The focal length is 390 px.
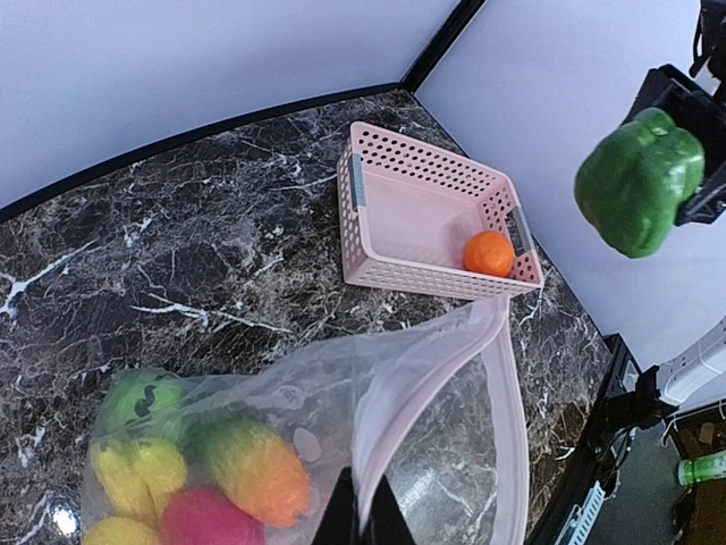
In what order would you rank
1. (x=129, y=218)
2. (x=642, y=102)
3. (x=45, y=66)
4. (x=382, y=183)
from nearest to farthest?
1. (x=642, y=102)
2. (x=45, y=66)
3. (x=129, y=218)
4. (x=382, y=183)

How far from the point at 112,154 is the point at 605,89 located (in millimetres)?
775

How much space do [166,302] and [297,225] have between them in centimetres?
18.8

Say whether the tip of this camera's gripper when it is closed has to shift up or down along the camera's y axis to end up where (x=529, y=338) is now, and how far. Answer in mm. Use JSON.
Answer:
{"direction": "down", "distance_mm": 48}

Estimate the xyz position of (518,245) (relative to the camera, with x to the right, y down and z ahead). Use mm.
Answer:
(260, -45, 574)

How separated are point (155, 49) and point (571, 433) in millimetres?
778

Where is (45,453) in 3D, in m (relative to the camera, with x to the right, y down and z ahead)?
(-0.277, 0.161, 0.248)

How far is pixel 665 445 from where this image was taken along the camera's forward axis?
2.116 feet

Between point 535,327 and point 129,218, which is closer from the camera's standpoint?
point 129,218

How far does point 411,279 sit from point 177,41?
1.271ft

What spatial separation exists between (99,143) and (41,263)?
158 mm

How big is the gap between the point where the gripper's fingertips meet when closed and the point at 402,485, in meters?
0.353

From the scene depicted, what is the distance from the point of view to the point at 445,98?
0.767 metres

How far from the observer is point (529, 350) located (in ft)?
1.846

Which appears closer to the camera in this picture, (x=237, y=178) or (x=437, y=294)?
(x=237, y=178)

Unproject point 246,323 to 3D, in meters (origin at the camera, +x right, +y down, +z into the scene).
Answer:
(-0.111, 0.050, 0.394)

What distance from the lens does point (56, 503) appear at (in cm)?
23.2

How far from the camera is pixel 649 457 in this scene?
59.9 cm

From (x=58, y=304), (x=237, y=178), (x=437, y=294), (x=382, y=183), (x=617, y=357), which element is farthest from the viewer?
(x=617, y=357)

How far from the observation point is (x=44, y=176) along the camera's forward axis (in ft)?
1.111

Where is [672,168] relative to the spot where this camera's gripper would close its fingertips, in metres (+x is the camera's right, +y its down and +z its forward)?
(0.153, -0.106, 0.048)

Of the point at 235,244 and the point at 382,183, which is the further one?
the point at 382,183

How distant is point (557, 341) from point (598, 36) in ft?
1.788

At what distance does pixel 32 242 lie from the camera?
1.040 feet

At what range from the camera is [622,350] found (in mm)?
697

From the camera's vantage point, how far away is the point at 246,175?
18.74 inches

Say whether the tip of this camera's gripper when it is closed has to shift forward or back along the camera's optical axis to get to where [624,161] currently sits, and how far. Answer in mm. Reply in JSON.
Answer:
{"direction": "forward", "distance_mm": 62}
